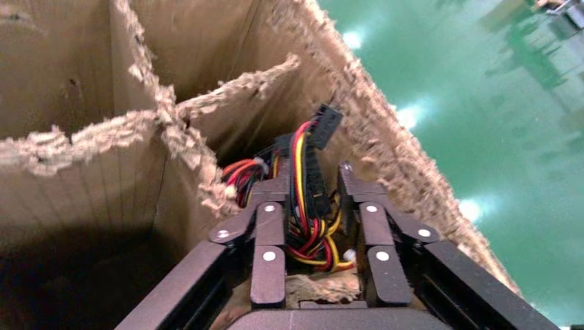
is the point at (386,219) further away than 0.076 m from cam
Yes.
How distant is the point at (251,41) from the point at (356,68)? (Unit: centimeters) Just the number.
10.2
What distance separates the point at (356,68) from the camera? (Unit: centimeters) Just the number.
18.0
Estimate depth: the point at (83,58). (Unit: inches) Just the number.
6.9
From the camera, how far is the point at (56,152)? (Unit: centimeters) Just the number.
11.7
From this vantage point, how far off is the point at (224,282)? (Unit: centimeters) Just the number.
9.2
